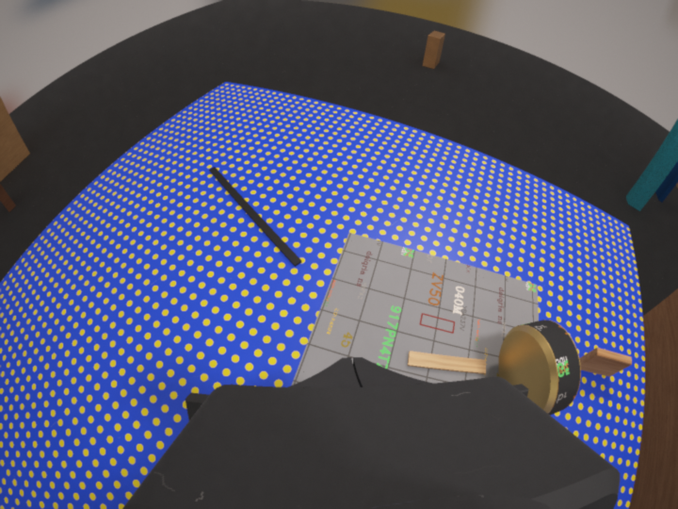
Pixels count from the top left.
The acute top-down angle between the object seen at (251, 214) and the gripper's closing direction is 50 degrees.
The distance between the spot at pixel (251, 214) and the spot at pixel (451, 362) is 273 mm.
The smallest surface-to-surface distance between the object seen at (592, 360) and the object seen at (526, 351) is 68 mm.
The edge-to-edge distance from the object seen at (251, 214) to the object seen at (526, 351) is 216 mm.
